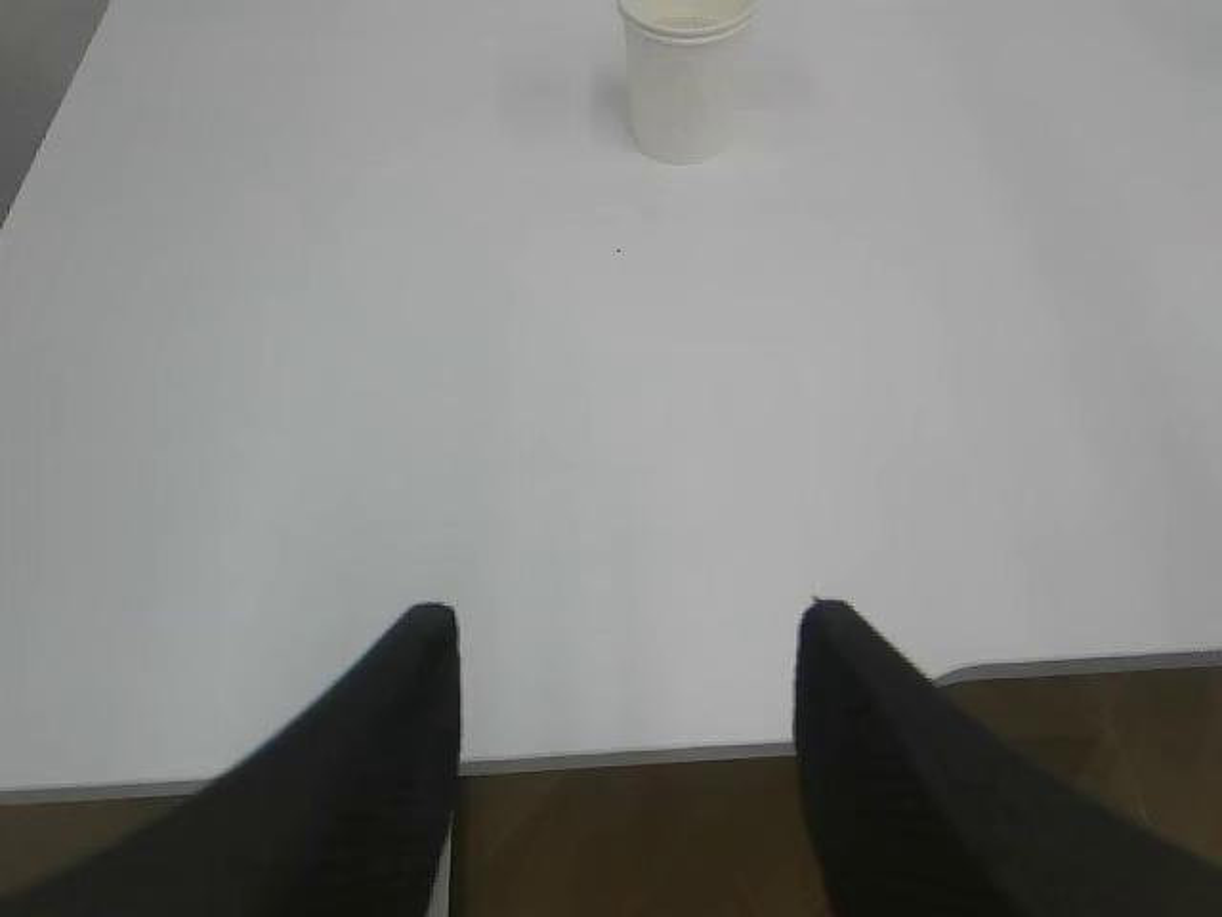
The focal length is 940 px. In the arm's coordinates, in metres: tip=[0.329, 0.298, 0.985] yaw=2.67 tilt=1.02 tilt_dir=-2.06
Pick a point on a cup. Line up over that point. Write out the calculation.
Cup: pixel (684, 79)
Going straight down, the gripper lands: below the image
Error right in the image ≈ 0.037 m
Error up in the image ≈ 0.396 m
Image right, in the arm's axes = (cos(yaw), sin(yaw)) = (cos(2.67), sin(2.67)) = (-0.891, 0.454)
Image up, in the arm's axes = (-sin(yaw), cos(yaw)) = (-0.454, -0.891)
Move = error right × image right + error up × image up = 0.037 × (-0.891, 0.454) + 0.396 × (-0.454, -0.891) = (-0.213, -0.336) m
Target = tip + move = (0.329, 0.298) + (-0.213, -0.336) = (0.116, -0.038) m
Distance to move = √((-0.213)² + (-0.336)²) = 0.398 m
Already lined up (within 0.02 m)? 0.398 ≥ 0.02, so no
